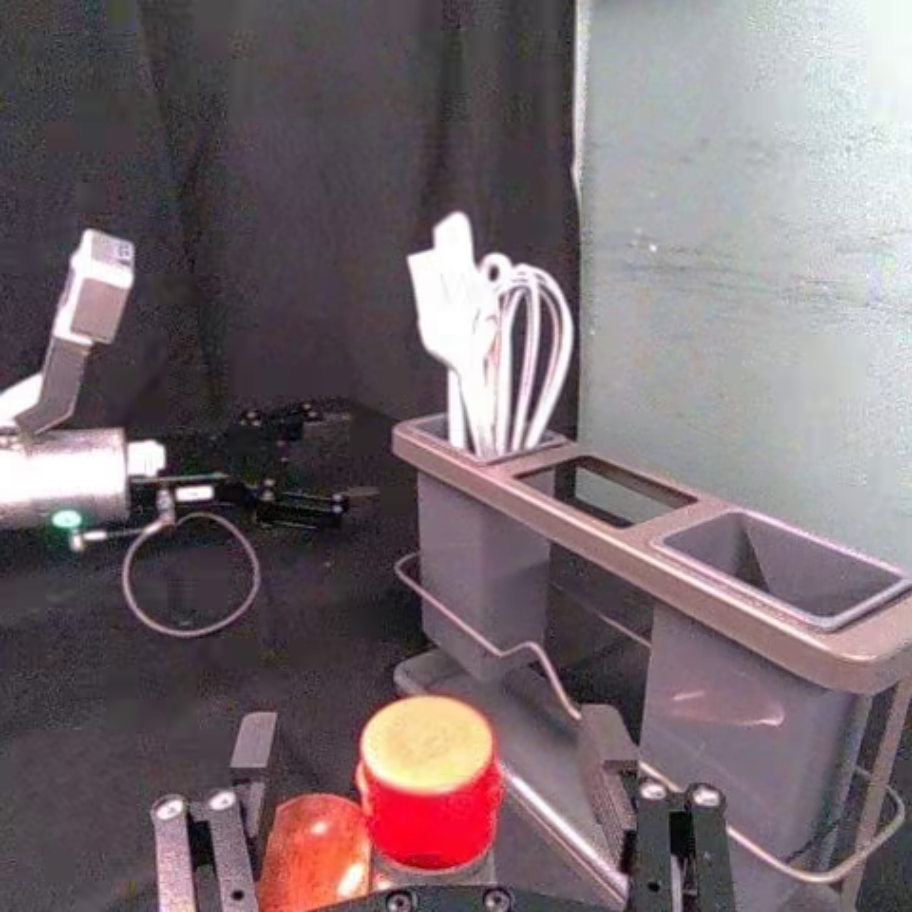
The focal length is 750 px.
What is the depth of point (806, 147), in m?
0.72
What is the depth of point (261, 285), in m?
0.91
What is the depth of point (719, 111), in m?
0.78
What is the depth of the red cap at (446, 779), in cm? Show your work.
Physical size ≈ 2.9 cm
Edge pixels: (361, 795), (498, 771)
Apparent size = √((498 - 361)² + (795 - 771)²) = 139 px
Distance from the camera = focal length × physical size / apparent size = 750 × 2.9 / 139 = 15.6 cm
